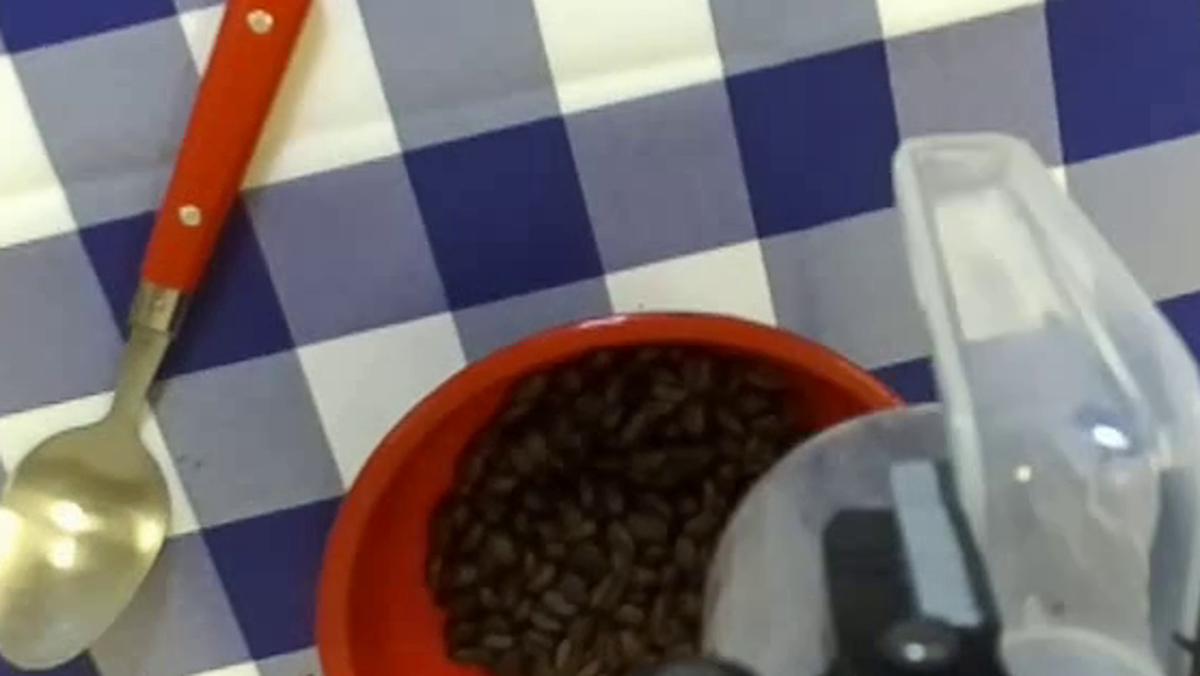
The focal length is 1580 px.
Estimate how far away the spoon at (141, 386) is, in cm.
41.6
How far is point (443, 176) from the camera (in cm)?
40.2
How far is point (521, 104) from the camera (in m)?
0.40
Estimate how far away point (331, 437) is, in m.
0.43
